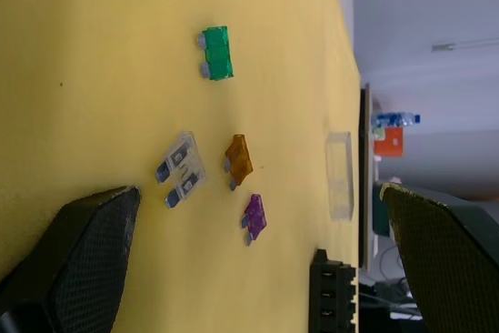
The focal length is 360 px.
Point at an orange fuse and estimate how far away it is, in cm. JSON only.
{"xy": [238, 159], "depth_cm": 15.2}
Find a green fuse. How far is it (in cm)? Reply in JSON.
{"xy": [217, 52], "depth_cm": 13.3}
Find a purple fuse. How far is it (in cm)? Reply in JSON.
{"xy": [254, 217], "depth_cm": 16.8}
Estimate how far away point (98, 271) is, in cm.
7.0
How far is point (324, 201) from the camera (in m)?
0.360
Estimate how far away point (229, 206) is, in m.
0.150
